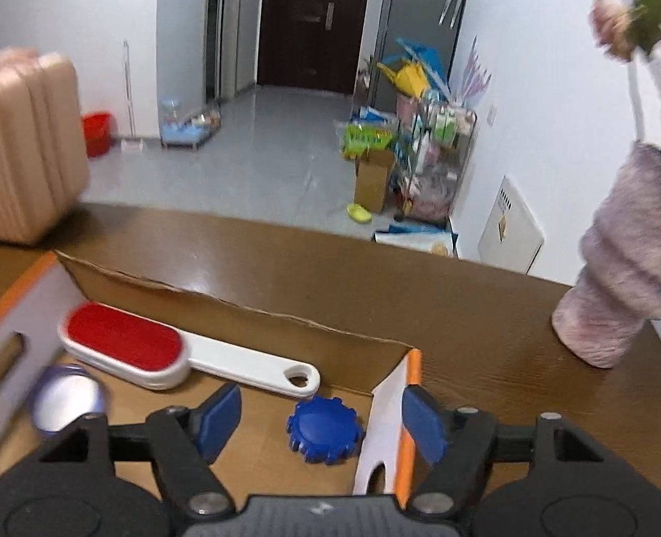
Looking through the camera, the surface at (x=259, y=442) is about 25.0 cm away.
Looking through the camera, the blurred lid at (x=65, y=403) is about 23.7 cm away.
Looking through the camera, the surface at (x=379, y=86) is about 253.8 cm away.
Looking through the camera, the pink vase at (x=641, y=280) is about 26.9 cm away.
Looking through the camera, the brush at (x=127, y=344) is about 26.8 cm away.
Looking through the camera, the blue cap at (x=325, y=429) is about 24.9 cm away.
